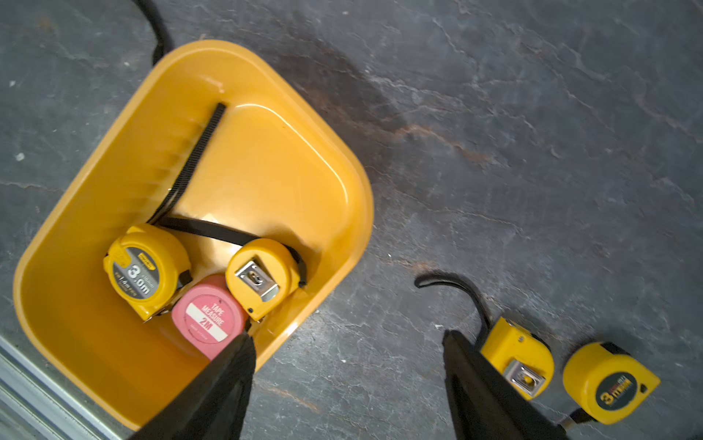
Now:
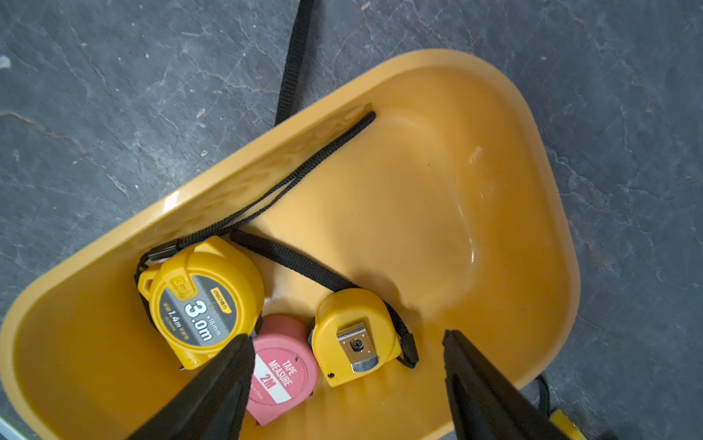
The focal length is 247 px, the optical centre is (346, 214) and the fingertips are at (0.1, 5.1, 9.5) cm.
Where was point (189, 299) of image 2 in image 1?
[128, 265]
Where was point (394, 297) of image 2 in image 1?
[293, 239]
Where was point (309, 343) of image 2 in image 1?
[226, 287]
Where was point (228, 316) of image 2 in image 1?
[153, 272]
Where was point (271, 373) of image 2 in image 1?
[206, 316]
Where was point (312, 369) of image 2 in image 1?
[235, 307]
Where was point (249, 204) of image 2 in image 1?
[166, 197]
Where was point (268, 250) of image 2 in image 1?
[186, 226]
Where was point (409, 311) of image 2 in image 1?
[309, 247]
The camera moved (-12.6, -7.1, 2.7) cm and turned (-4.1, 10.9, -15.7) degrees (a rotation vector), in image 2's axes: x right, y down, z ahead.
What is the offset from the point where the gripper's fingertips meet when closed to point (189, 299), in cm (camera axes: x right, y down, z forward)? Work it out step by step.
Same point in image 1: (128, 265)
Lens distortion: small
Without the rotation = (128, 265) rotated by (4.1, -10.9, 15.7) degrees = (23, 175)
Parallax in x = 23 - 189 = -166 px
Pixels from centre = 23 - 346 = -323 px
Depth = (focal length * move right - pixels from centre * move ahead) / parallax = (247 * (-12.6) - (-323) * 2.7) / (-166) = (-3112.2 - (-872.1)) / (-166) = -2240.1 / (-166) = 13.5 cm
Right of the camera: about -8.6 cm
Down from the camera: about 4.3 cm
Offset = (right, down, depth) - fingertips = (-8.6, 4.3, 13.5) - (0.1, 5.1, 9.5) = (-8.7, -0.8, 4.0) cm
Between the fingers? no
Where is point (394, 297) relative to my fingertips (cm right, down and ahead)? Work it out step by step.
Same point in image 1: (293, 239)
Lens distortion: small
Without the rotation = (293, 239) rotated by (4.1, -10.9, 15.7) degrees = (239, 200)
Parallax in x = 239 - 394 = -155 px
Pixels from centre = 239 - 346 = -107 px
Depth = (focal length * move right - pixels from centre * move ahead) / parallax = (247 * (-12.6) - (-107) * 2.7) / (-155) = (-3112.2 - (-288.9)) / (-155) = -2823.3 / (-155) = 18.2 cm
Right of the camera: about 3.5 cm
Down from the camera: about 5.7 cm
Offset = (right, down, depth) - fingertips = (3.5, 5.7, 18.2) - (0.1, 5.1, 9.5) = (3.4, 0.6, 8.7) cm
Between the fingers? no
